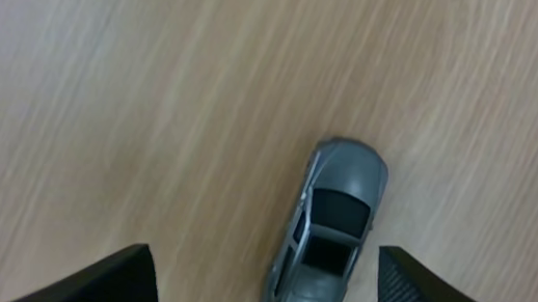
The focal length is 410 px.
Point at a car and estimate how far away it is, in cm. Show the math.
Position in the image: (325, 236)
Endpoints: (288, 223), (359, 250)
Apparent size = sqrt((359 - 288)^2 + (250 - 223)^2) = 76 px
Physical size ≈ 2.5 cm
Distance = focal length * physical size / apparent size = 410 * 2.5 / 76 = 13.5 cm
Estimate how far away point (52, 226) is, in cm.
13.9
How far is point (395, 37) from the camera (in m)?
0.139
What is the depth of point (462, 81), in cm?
14.3
